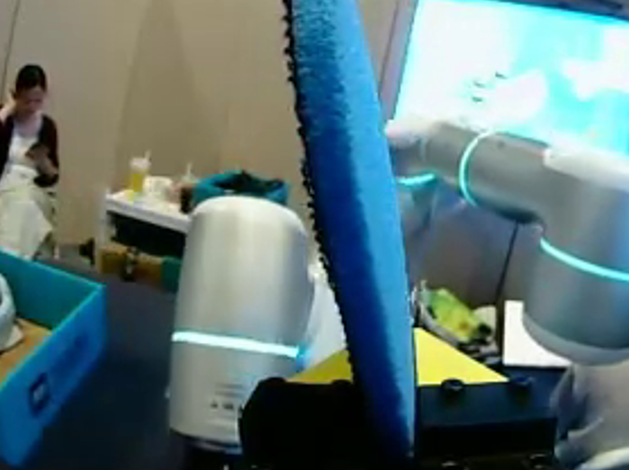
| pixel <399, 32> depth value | 217 cm |
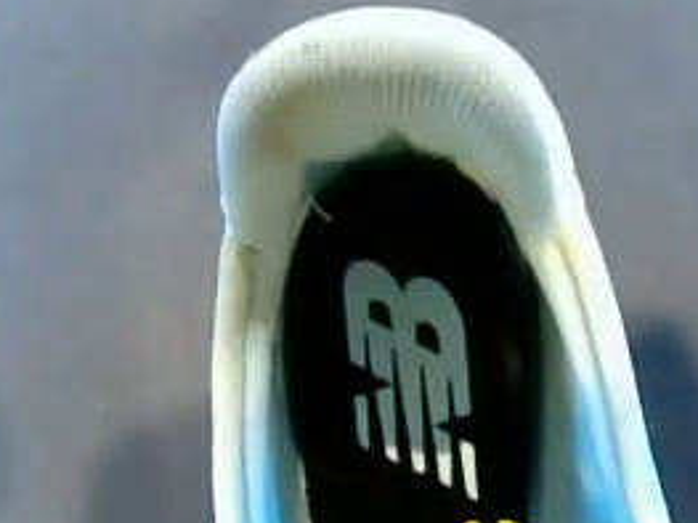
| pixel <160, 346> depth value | 18 cm |
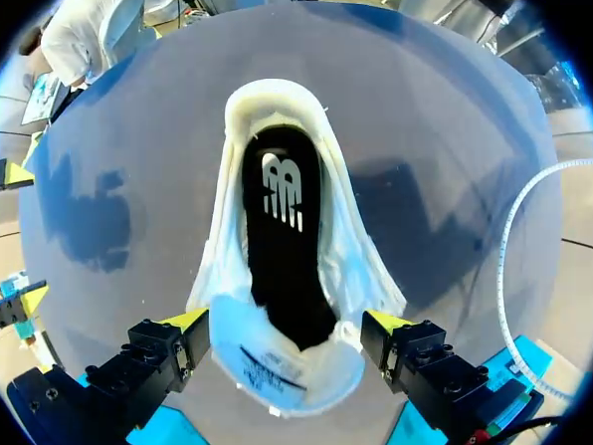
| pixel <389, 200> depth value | 20 cm |
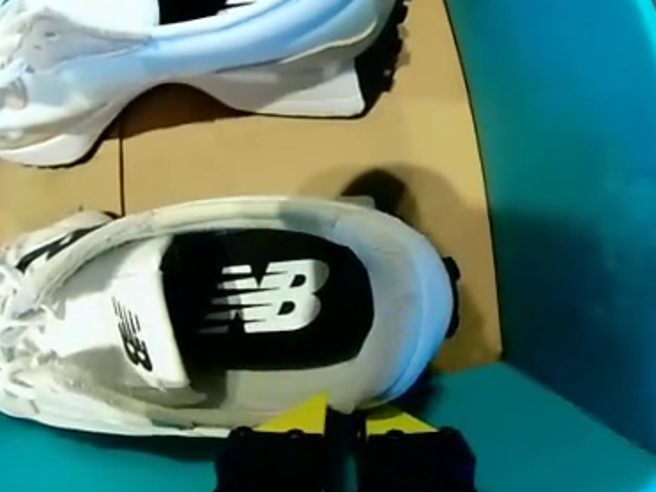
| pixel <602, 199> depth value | 10 cm |
